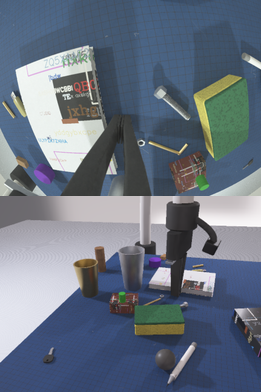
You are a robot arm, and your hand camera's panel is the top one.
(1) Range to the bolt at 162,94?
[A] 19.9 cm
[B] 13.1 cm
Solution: [B] 13.1 cm
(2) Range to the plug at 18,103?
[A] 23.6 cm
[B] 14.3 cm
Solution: [B] 14.3 cm
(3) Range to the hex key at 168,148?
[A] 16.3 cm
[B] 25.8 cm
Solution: [A] 16.3 cm
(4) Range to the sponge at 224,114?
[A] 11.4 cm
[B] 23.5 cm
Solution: [A] 11.4 cm
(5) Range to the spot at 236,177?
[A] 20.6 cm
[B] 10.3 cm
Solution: [A] 20.6 cm
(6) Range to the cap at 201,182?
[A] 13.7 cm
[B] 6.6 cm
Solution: [A] 13.7 cm
